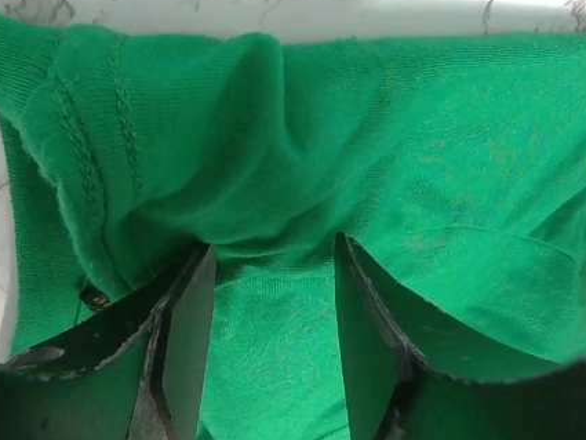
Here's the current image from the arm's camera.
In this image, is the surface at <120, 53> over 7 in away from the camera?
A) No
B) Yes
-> A
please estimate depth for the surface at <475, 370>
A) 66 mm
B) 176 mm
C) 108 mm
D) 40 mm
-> A
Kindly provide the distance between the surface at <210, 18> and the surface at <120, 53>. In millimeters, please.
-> 21 mm
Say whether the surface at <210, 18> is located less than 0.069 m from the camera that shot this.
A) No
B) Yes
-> A
